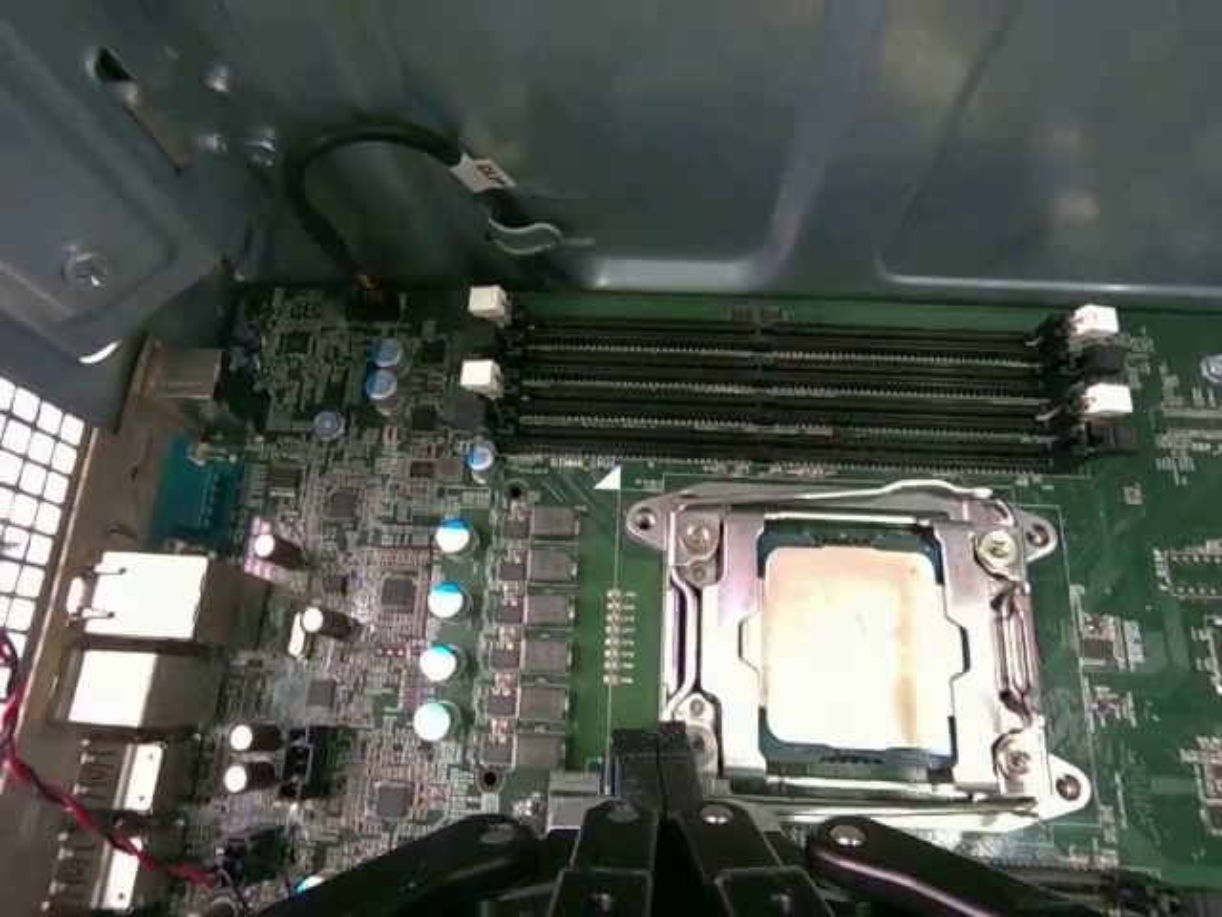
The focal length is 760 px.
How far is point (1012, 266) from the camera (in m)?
0.188
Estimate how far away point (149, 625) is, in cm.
15.0
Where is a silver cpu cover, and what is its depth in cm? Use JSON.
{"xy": [867, 639], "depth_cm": 16.6}
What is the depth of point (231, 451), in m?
0.190
